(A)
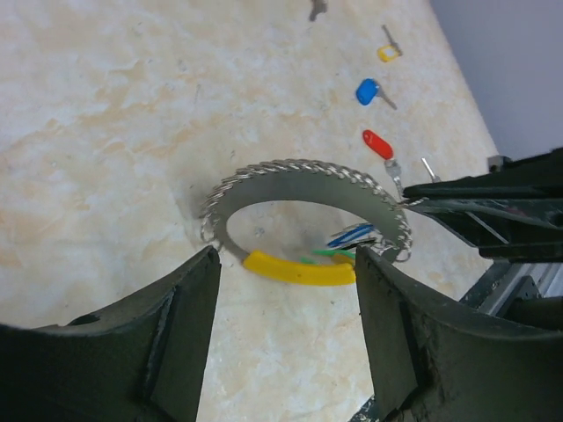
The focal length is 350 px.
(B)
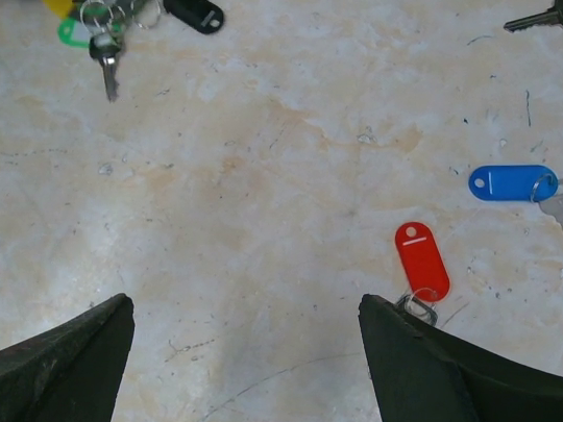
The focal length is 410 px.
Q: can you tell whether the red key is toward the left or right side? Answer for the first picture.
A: right
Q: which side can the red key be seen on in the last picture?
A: right
